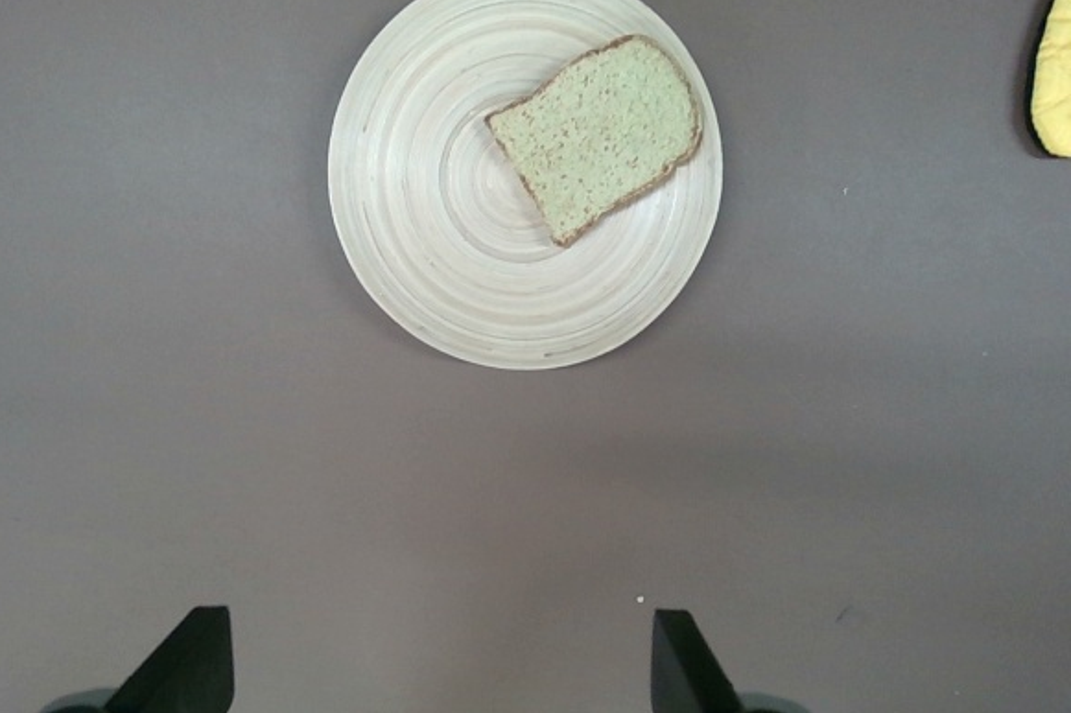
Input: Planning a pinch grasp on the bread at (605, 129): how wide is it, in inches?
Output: 5.5 inches.
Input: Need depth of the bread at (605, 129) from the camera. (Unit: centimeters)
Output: 53.9 centimeters.
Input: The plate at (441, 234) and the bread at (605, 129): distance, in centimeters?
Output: 15.2 centimeters.
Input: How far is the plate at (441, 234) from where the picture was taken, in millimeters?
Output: 585 millimeters.
